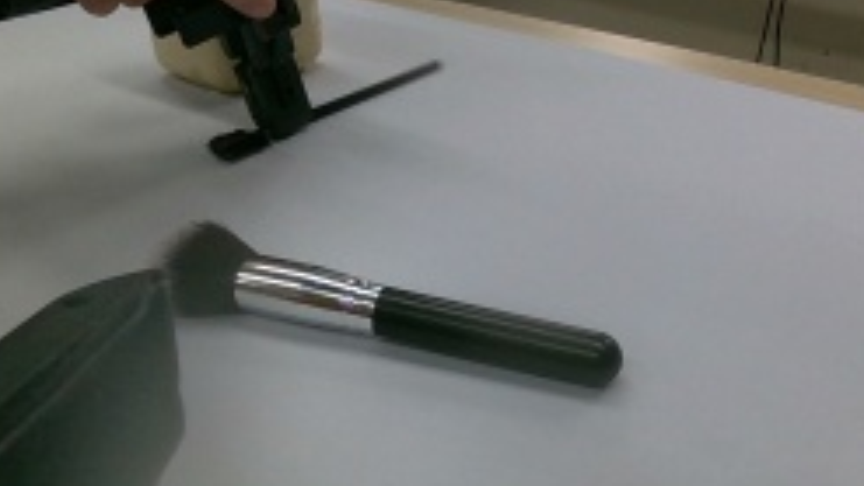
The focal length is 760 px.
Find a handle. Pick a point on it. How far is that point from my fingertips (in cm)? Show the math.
Where the fingertips would meet: pixel (538, 287), depth ≈ 11.2 cm
Handle: pixel (487, 337), depth ≈ 24.0 cm
Forward = object depth − fingertip depth = 24.0 − 11.2 = 12.8 cm
Right of the fingertips ≈ -0.6 cm
Down from the fingertips ≈ 2.3 cm
Total distance = √(forward² + right² + down²) = √(12.8² + (-0.6)² + 2.3²) = 13.0 cm
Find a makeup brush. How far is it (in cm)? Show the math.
Position in the image: (229, 281)
Edge pixels: (165, 259), (606, 384)
Size in pixels = √((606 − 165)² + (384 − 259)²) = 458 px
Real size ≈ 15.3 cm
Depth = focal length × real size / size in pixels = 760 × 15.3 / 458 = 25.4 cm
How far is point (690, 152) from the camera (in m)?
0.376
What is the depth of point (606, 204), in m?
0.332
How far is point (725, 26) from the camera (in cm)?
148.9
